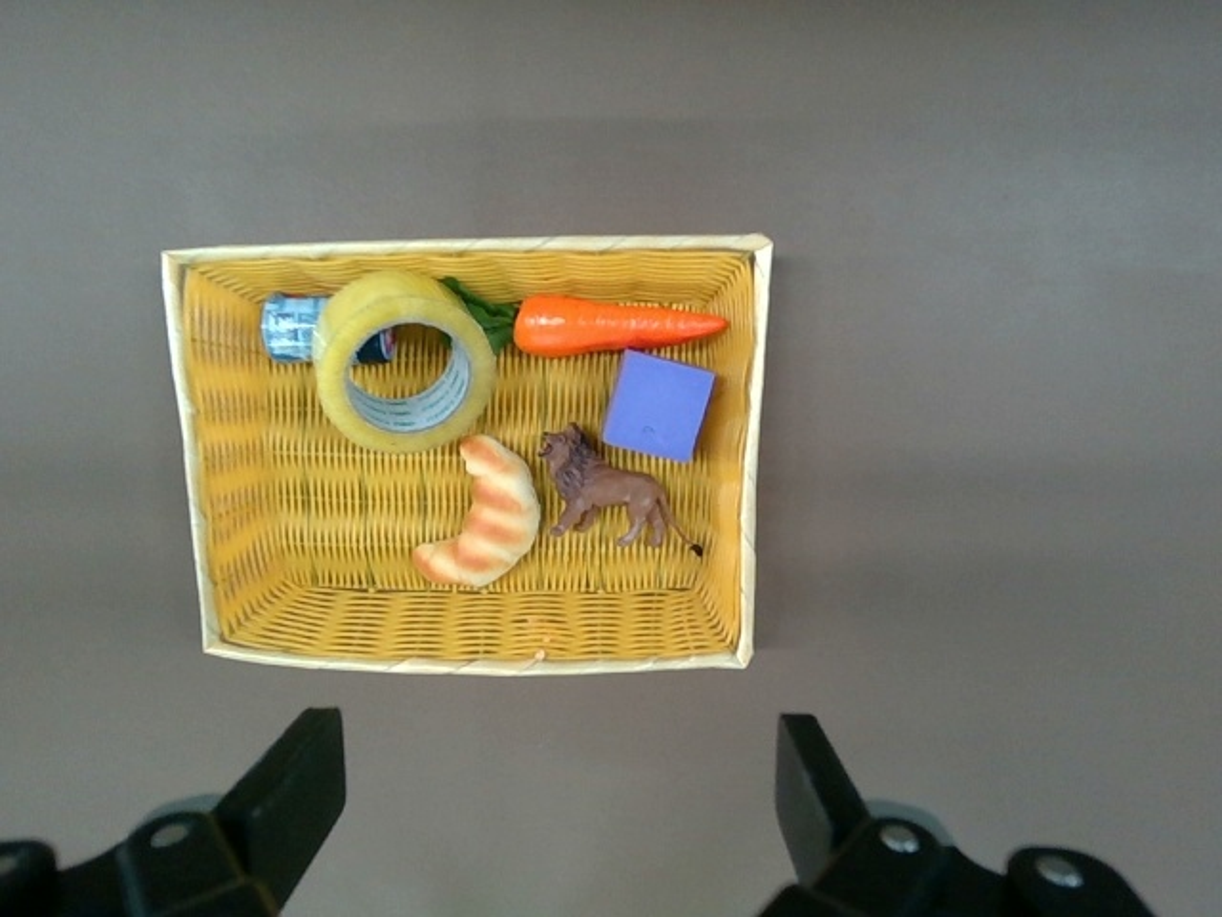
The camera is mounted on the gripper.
Q1. Going by the picture, should the tape be shifted right or left to make it more off-centre?
A1. left

Q2. Poking the tape so it moves away from the image's vertical centre line: left or right side?
A2. right

Q3. If told to leave out the wider object, which of the yellow basket at <308, 520> or the tape would you keep?
A3. the tape

